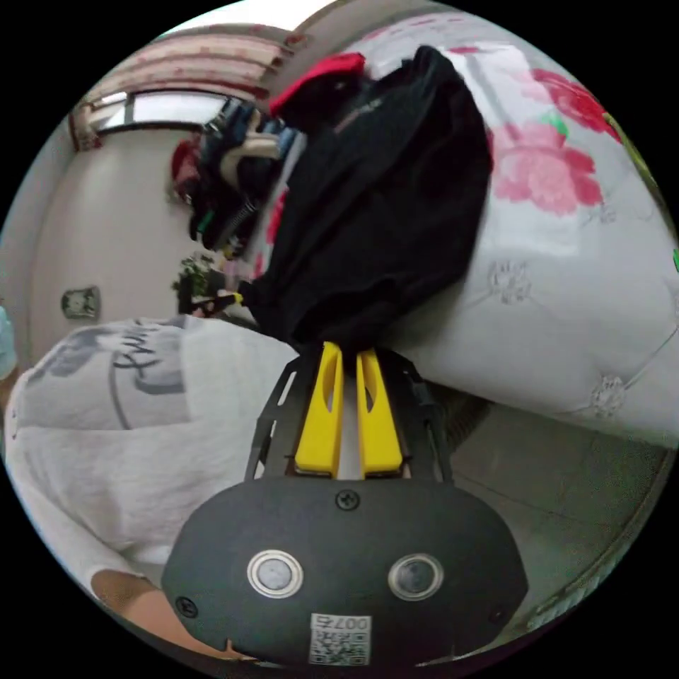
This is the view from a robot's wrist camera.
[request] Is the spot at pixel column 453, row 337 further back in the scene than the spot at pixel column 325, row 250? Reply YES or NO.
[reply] NO.
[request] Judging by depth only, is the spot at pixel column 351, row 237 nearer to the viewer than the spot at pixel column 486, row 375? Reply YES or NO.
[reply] NO.
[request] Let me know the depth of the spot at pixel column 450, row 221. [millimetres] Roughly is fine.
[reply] 160 mm.
